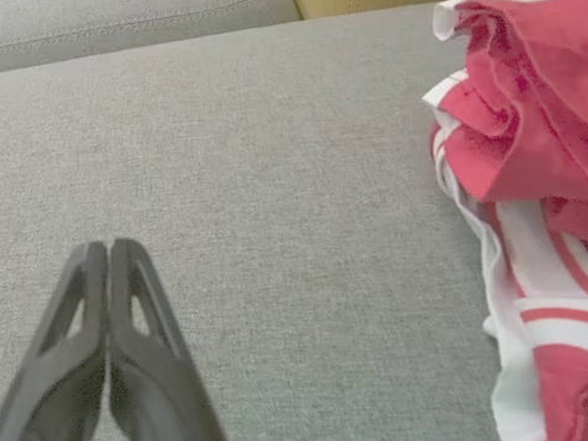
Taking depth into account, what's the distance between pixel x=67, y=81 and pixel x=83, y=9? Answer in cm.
Best guess: 25.9 cm.
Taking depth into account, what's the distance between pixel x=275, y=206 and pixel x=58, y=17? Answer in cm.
Best guess: 45.9 cm.
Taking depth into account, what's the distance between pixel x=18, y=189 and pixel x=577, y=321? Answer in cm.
Best guess: 24.0 cm.
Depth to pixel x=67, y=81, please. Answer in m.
I'd estimate 0.403 m.
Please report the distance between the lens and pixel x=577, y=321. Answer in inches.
That's 7.7 in.
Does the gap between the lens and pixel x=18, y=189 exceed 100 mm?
yes
